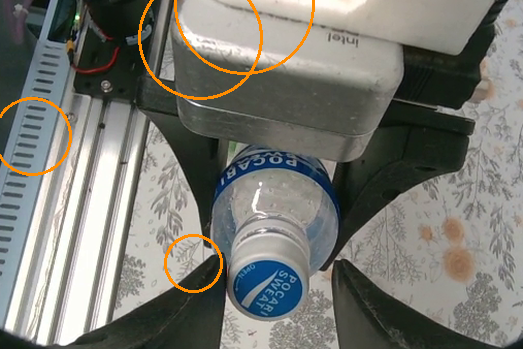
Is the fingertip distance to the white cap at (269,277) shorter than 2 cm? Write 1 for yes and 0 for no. 1
